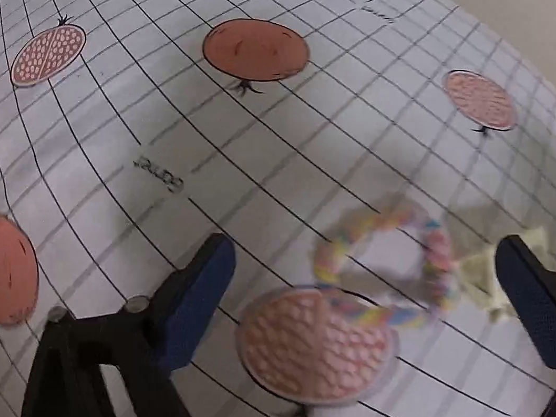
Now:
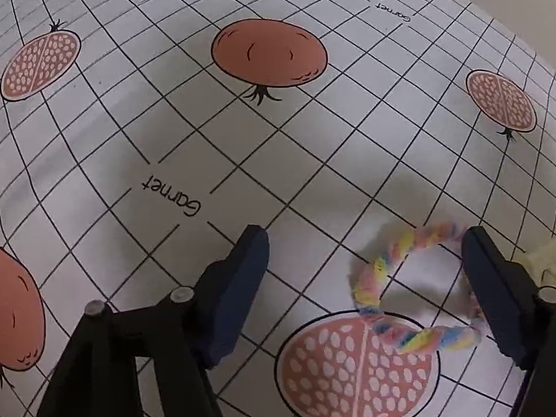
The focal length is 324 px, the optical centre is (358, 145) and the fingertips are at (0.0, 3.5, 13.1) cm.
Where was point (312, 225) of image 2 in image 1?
[280, 205]
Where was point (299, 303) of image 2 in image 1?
[263, 274]
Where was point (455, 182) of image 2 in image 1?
[423, 173]
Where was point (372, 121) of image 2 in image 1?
[346, 114]
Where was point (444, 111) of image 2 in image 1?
[419, 108]
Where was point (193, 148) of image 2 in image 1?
[181, 132]
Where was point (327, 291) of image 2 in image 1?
[289, 265]
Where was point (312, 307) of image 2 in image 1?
[275, 279]
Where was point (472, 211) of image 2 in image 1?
[438, 201]
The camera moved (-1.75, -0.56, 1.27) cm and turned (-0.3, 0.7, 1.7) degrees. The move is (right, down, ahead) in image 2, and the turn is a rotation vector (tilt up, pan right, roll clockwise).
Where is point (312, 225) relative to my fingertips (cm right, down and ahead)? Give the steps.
Same point in image 1: (280, 205)
Lens distortion: small
With the camera's turn undone = (280, 205) rotated by (0.3, -0.7, -1.7) degrees = (278, 206)
Parallax in x = 278 - 312 = -34 px
Pixels from centre = 278 - 358 = -80 px
Depth = (focal length * move right - pixels from centre * move ahead) / parallax = (324 * (-1.75) - (-80) * 1.27) / (-34) = (-567 - (-101.6)) / (-34) = -465.4 / (-34) = 13.7 cm
Right of the camera = (x - centre x) * depth / focal length = (312 - 358) * 13.7 / 324 = -1.9 cm
Down from the camera = (y - centre y) * depth / focal length = (225 - 145) * 13.7 / 324 = 3.4 cm
From the fingertips = (right, down, depth) - fingertips = (-1.9, 3.4, 13.7) - (0.0, 3.5, 13.1) = (-1.9, -0.1, 0.6) cm
Between the fingers? maybe
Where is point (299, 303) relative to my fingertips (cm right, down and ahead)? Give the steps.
Same point in image 1: (263, 274)
Lens distortion: too large to triangulate
Depth by eye: about 11.5 cm
Right of the camera: about -2.3 cm
Down from the camera: about 6.2 cm
From the fingertips = (right, down, depth) - fingertips = (-2.3, 6.2, 11.5) - (0.0, 3.5, 13.1) = (-2.3, 2.7, -1.6) cm
Between the fingers? no
